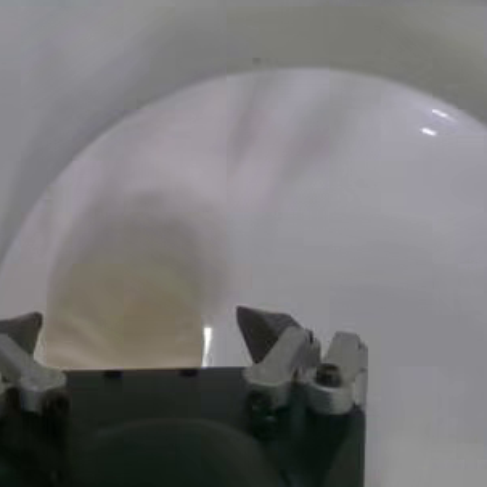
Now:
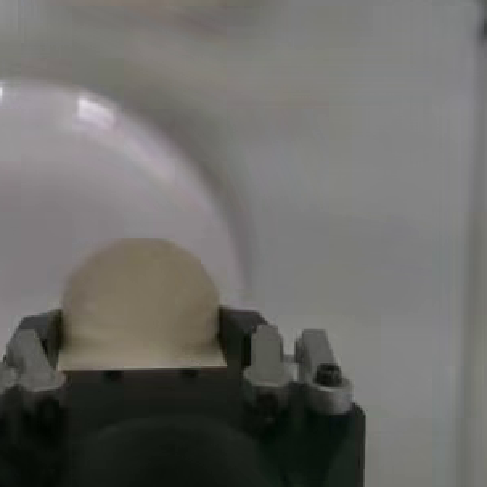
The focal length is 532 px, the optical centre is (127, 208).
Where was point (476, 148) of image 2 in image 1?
out of view
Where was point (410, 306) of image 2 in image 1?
out of view
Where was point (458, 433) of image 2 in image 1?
out of view
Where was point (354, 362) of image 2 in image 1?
out of view
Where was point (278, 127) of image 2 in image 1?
out of view
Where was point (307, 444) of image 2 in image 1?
on the gripper
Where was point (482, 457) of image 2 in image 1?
out of view
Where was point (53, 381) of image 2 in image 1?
on the gripper
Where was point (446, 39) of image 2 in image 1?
out of view
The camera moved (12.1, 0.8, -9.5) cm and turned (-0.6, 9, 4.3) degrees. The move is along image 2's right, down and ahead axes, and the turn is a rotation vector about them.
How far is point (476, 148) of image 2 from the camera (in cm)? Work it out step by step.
In image 1: out of view, so can't triangulate
Depth ≈ 42.9 cm
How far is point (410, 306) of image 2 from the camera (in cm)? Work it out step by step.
In image 1: out of view, so can't triangulate
Depth ≈ 41.4 cm
